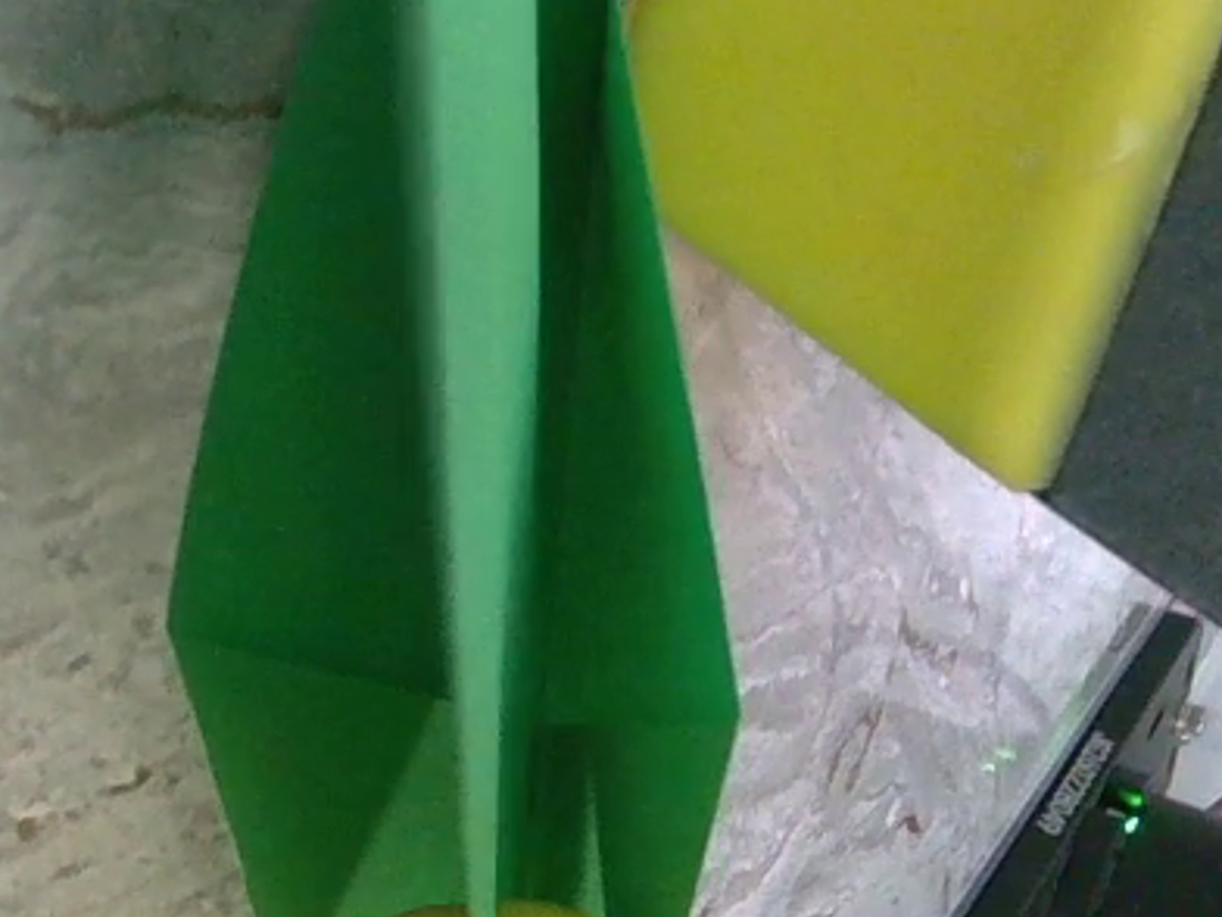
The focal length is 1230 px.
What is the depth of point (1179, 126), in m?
0.064
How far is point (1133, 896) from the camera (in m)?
0.292
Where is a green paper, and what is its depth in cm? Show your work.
Location: (378, 693)
Edge pixels: (211, 406), (676, 356)
Size in the image = √((676 - 211)² + (406 - 356)²) = 468 px
Actual size ≈ 3.4 cm
Depth = focal length × actual size / size in the image = 1230 × 3.4 / 468 = 8.9 cm
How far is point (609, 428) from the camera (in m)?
0.092
